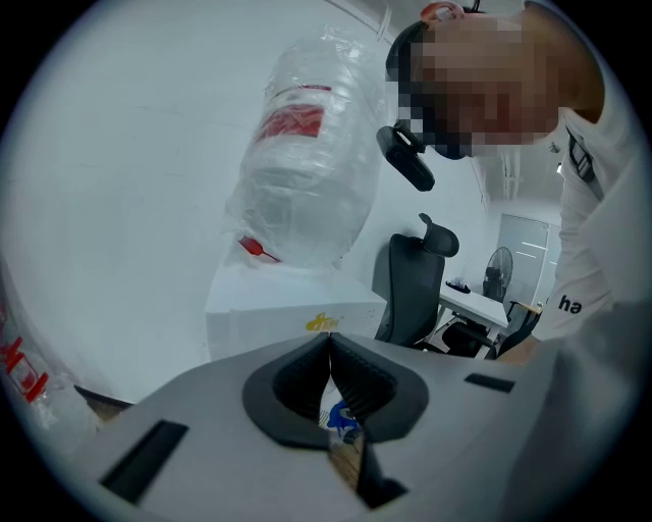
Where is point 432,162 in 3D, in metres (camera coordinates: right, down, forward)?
(0.627, -0.573, 0.721)

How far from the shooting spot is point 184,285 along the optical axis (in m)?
0.306

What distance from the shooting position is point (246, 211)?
7.85 inches

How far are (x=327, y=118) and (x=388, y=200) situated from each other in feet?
1.655

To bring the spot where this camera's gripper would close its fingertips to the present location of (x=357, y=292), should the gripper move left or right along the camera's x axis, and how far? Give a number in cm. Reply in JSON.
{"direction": "right", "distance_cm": 4.6}

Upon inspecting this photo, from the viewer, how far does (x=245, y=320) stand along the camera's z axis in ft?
0.481

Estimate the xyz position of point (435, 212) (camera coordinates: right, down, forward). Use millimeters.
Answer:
(699, -298, 850)

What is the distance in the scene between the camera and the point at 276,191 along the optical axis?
184mm

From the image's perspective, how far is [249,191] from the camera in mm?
193

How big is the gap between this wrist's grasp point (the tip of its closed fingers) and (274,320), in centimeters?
9.0

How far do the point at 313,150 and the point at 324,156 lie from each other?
0.054ft

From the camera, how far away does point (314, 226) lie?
0.212 metres

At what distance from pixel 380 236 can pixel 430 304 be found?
50.3 cm

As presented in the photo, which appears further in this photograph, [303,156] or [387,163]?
[387,163]

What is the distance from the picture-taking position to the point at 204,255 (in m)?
0.320

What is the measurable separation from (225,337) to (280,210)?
16.7 centimetres

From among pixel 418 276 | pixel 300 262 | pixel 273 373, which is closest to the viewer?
pixel 273 373

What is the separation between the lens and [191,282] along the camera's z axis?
0.313m

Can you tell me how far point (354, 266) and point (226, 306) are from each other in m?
0.488

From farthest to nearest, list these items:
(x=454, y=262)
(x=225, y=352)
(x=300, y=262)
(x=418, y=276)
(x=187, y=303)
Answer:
(x=454, y=262) > (x=418, y=276) > (x=187, y=303) > (x=300, y=262) > (x=225, y=352)

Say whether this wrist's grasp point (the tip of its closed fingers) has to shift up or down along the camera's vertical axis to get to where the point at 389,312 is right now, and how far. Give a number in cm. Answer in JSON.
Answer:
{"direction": "down", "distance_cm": 17.5}

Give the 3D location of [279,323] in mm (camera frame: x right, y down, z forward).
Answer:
(-56, 77, 169)

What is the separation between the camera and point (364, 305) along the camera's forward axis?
23.7 centimetres

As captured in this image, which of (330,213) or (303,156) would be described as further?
(330,213)

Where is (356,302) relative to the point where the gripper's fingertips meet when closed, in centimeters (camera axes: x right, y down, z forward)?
(3.6, 1.3, 11.7)

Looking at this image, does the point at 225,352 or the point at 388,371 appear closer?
the point at 388,371

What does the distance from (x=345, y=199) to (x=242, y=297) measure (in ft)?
0.611
